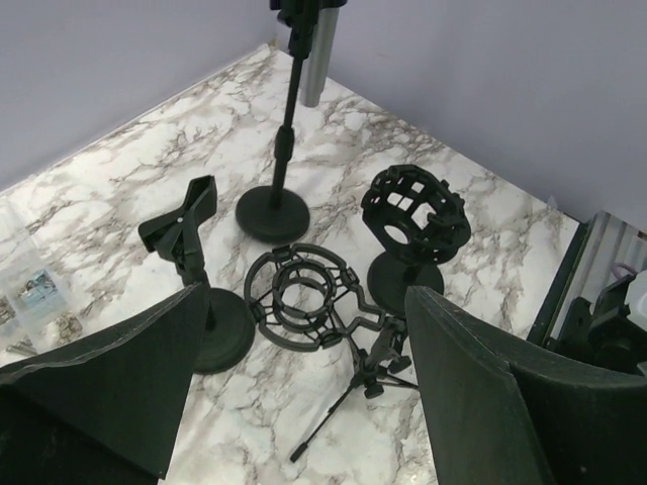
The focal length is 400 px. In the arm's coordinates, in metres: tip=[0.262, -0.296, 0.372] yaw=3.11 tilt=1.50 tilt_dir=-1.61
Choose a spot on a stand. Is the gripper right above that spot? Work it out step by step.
Stand: at (273, 212)
Going straight down, the gripper lands at: (277, 451)
Offset right in the picture ~ -0.029 m
Offset up in the picture ~ 0.308 m
Picture right, in the arm's axes = (cos(yaw), sin(yaw)) = (cos(3.11), sin(3.11)) = (-1.000, 0.032)
Picture up, in the arm's axes = (-sin(yaw), cos(yaw)) = (-0.032, -1.000)
Move = offset right * picture right + offset up * picture up = -0.029 * (-1.000, 0.032) + 0.308 * (-0.032, -1.000) = (0.019, -0.309) m
Target = tip + move = (0.262, -0.296) + (0.019, -0.309) = (0.281, -0.605) m
Distance to move = sqrt(0.019**2 + (-0.309)**2) = 0.310 m
Lined up (within 0.02 m)? 0.310 >= 0.02, so no
